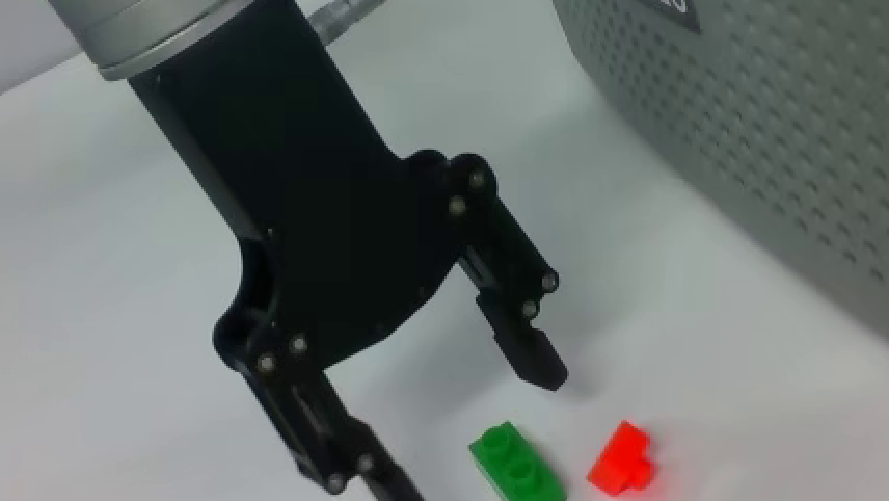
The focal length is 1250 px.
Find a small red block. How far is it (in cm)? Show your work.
Position in the image: (622, 468)
Endpoints: (609, 493), (646, 435)
Apparent size = √((646 - 609)² + (493 - 435)²) = 69 px
Real size ≈ 2.0 cm
Distance = focal length × real size / apparent size = 1250 × 2.0 / 69 = 36.2 cm
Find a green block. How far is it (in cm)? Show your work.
Position in the image: (509, 462)
Endpoints: (495, 489), (540, 455)
Apparent size = √((540 - 495)² + (489 - 455)²) = 56 px
Real size ≈ 1.7 cm
Distance = focal length × real size / apparent size = 1250 × 1.7 / 56 = 37.9 cm
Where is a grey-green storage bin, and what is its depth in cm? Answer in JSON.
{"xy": [804, 36], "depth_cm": 30.8}
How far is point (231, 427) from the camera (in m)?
0.460
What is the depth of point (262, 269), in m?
0.337
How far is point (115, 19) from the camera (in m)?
0.301
